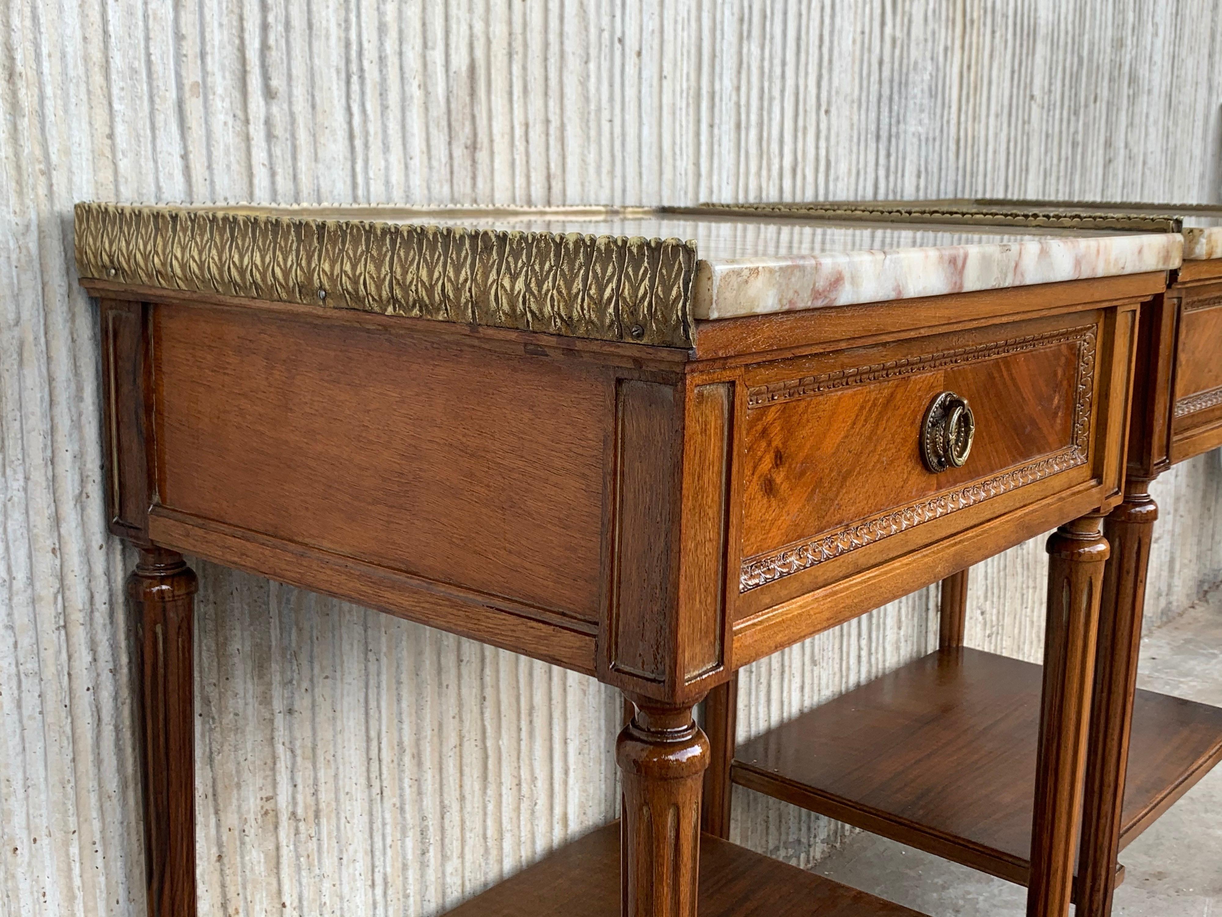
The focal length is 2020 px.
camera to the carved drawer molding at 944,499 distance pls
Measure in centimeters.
120cm
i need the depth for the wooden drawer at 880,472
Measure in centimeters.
114cm
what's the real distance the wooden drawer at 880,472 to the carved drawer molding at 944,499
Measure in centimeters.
8cm
